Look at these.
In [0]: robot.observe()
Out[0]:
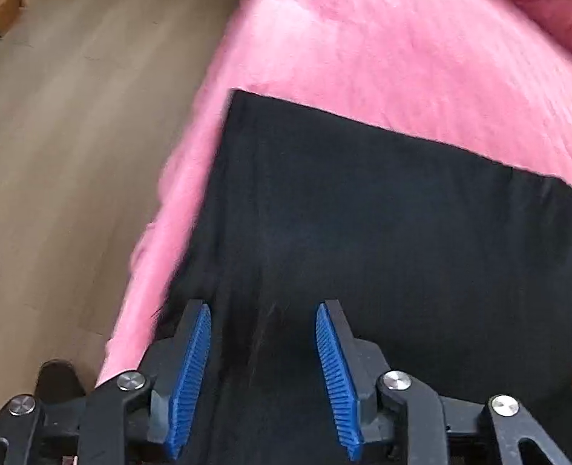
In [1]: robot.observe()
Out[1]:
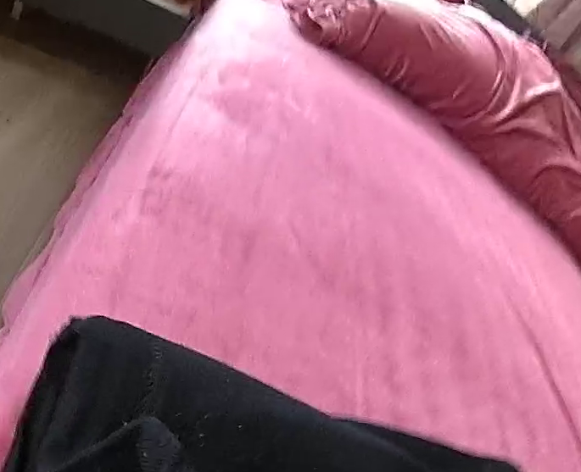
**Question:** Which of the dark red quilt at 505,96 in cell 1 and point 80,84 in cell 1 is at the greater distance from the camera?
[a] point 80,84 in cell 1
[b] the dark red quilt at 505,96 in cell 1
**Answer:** a

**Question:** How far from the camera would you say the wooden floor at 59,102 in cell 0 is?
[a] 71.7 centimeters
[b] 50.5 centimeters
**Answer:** a

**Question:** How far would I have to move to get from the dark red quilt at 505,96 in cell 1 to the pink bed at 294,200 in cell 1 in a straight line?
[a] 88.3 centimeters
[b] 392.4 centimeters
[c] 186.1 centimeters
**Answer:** a

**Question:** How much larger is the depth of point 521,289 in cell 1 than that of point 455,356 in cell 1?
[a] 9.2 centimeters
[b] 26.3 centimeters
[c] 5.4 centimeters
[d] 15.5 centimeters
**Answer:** b

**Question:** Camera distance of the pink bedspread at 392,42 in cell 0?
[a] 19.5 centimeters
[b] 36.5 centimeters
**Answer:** b

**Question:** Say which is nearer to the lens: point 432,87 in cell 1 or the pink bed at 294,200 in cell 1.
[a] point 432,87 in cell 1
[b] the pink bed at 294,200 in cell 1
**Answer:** b

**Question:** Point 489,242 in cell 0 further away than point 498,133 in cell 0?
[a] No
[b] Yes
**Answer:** a

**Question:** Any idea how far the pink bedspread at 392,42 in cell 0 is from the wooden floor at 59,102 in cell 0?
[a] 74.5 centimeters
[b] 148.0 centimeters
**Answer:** a

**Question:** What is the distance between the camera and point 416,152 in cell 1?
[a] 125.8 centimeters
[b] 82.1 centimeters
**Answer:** b

